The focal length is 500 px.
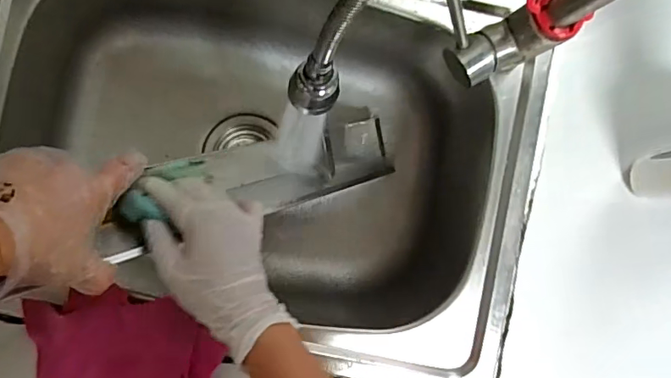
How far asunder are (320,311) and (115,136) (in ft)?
1.069

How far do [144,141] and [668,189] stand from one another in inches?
21.44

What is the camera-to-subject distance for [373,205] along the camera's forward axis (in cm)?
62.0

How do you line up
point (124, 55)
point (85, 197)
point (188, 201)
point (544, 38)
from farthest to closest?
point (124, 55) → point (544, 38) → point (188, 201) → point (85, 197)

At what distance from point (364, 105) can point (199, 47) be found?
0.216 meters

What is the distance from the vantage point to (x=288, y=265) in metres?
0.613

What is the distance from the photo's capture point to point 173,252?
37.1cm

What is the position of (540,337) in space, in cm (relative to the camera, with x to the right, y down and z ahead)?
(34.5, 25.4, 92.3)

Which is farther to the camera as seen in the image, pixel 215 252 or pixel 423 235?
pixel 423 235

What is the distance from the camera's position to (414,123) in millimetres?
609

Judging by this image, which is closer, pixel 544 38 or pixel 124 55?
pixel 544 38

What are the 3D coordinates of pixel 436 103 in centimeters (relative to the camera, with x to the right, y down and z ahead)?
(11.4, -9.9, 59.9)

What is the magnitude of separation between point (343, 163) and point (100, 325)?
12.63 inches

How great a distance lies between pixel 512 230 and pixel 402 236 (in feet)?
0.448

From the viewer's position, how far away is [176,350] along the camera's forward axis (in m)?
0.437

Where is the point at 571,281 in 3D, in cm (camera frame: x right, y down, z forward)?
(37.4, 14.9, 87.7)

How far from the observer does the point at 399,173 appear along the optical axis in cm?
61.5

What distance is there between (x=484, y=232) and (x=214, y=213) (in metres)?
0.263

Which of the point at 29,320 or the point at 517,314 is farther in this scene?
the point at 517,314

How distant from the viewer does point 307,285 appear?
0.606 m

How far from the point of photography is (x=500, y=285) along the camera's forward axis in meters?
0.497

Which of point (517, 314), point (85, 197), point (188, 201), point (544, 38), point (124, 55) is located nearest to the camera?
point (85, 197)

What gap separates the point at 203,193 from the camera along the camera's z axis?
39.7cm
